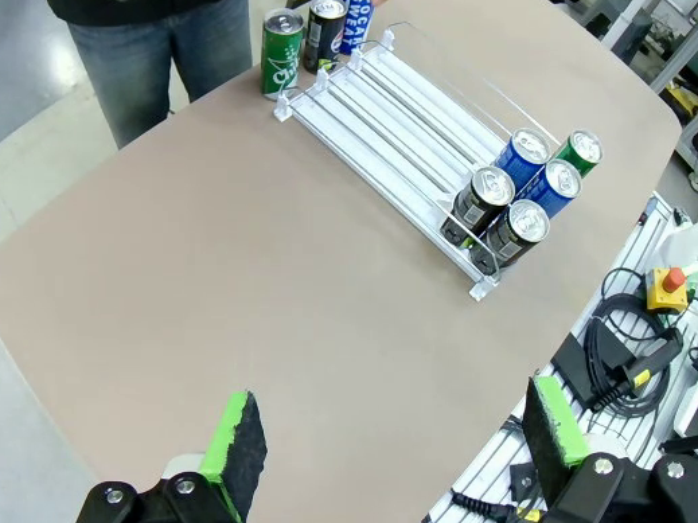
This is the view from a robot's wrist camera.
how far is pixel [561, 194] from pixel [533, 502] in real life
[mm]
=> It comes to 457 millimeters.
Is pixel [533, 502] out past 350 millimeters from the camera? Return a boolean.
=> True
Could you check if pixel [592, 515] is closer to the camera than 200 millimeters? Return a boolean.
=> True
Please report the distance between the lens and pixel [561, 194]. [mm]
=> That's 522 millimeters.
